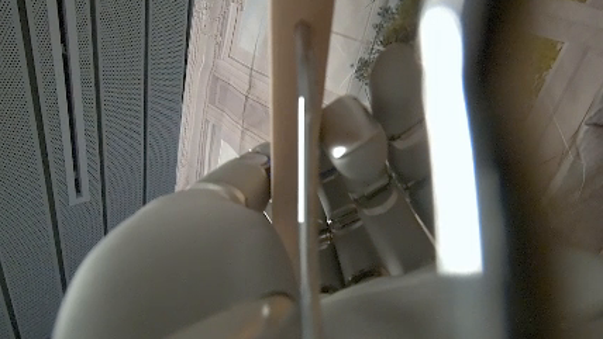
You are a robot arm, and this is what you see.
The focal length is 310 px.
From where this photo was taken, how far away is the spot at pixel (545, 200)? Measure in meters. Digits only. 0.42
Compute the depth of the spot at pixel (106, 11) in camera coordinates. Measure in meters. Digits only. 1.30
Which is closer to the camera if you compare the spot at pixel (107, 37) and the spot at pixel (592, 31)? spot at pixel (592, 31)
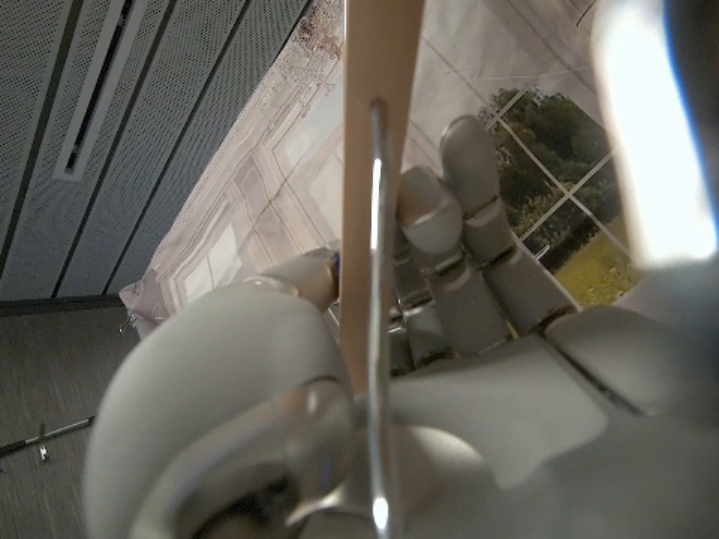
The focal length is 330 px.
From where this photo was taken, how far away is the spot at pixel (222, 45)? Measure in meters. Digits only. 1.33
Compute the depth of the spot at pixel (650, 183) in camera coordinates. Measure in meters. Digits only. 0.35
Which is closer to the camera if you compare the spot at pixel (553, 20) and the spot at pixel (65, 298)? spot at pixel (553, 20)
